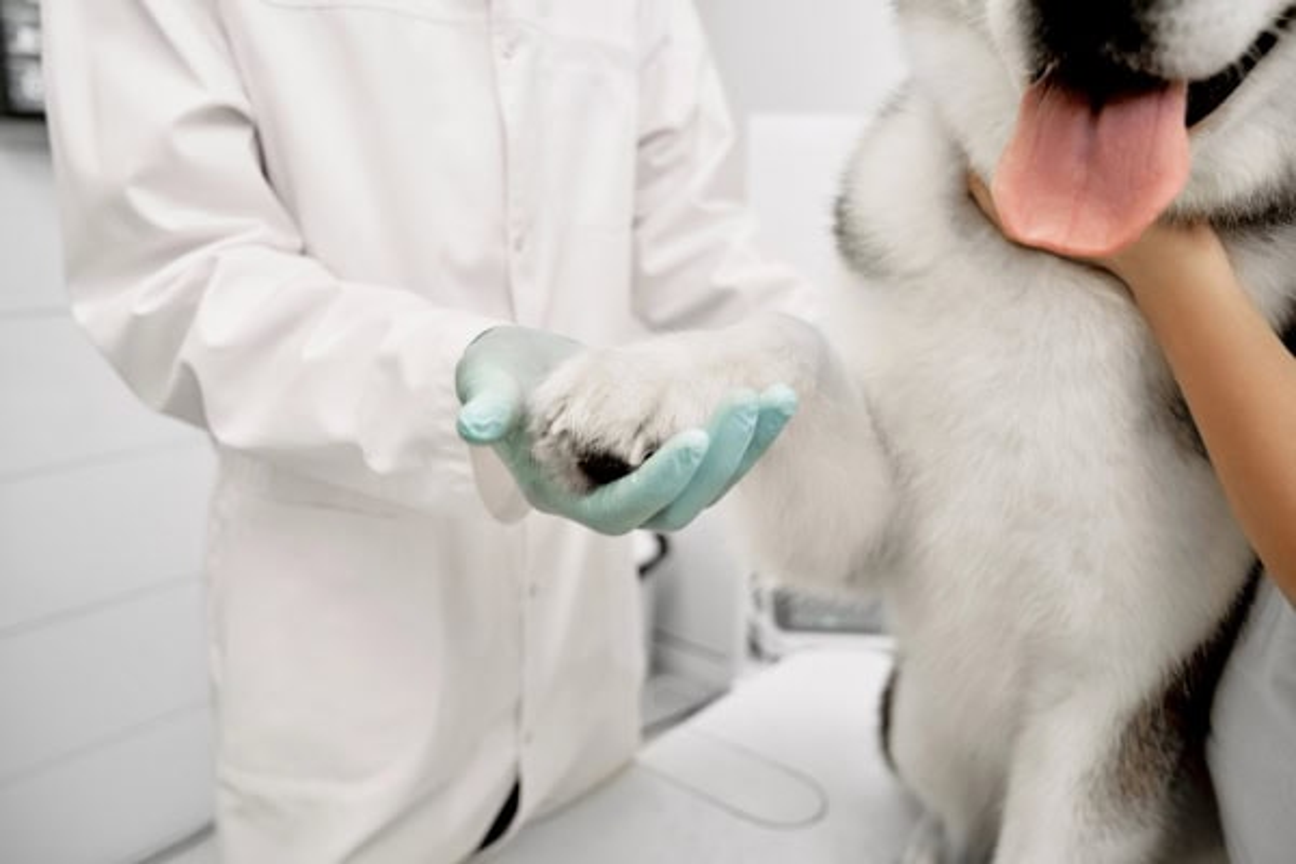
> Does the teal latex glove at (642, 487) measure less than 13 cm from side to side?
yep
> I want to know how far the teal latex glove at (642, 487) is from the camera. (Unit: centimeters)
76.4 cm
